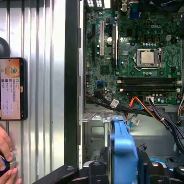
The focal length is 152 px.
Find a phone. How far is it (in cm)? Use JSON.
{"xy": [10, 89], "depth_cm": 39.2}
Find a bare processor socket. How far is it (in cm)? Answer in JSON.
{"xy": [147, 57], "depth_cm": 38.5}
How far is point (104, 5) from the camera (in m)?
0.38
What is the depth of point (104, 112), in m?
0.35
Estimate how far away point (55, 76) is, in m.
0.41
